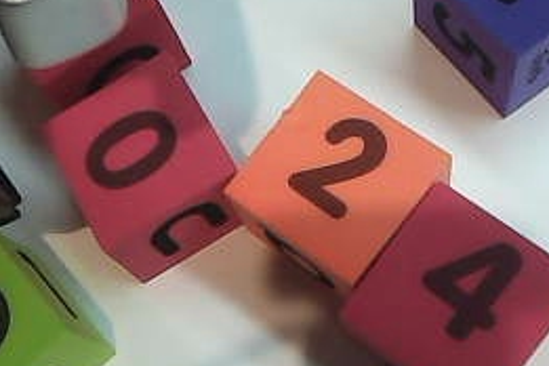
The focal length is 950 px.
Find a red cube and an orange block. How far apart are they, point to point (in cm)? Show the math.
Red cube: at (459, 299), depth ≈ 27.4 cm
Orange block: at (337, 175), depth ≈ 29.3 cm
Gap in the image plane ≈ 4.8 cm
Depth gap = 29.3 − 27.4 = 1.9 cm
Distance = √(gap in the image plane² + depth gap²) = √(4.8² + 1.9²) = 5.2 cm
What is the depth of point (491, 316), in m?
0.271
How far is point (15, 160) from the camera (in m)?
0.373
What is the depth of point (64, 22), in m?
0.178
